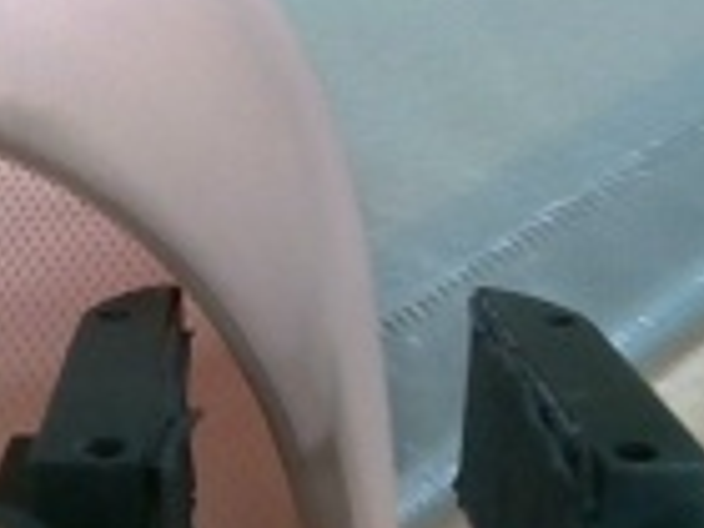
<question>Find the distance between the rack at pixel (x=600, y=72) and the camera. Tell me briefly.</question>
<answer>Approximately 8.2 inches.</answer>
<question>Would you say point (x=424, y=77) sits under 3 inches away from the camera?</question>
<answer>No.</answer>
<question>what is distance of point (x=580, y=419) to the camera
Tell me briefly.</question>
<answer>3.5 inches, roughly.</answer>
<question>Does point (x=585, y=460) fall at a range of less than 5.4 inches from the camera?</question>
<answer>Yes.</answer>
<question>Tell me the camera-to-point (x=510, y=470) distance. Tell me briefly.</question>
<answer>Approximately 4.0 inches.</answer>
